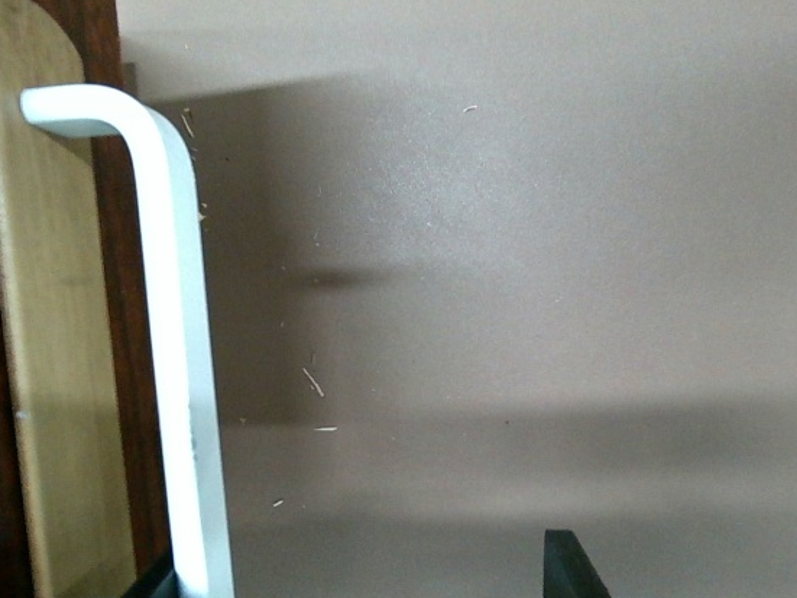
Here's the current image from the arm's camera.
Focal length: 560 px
For alignment with the handle at <68, 109>, how should the TCP move sideways and vertically in the tool frame?
A: 0.07 m to the left, then 0.12 m up B: 0.07 m to the right, then 0.12 m down C: 0.07 m to the right, then 0.12 m up D: 0.07 m to the left, then 0.12 m down
=> A
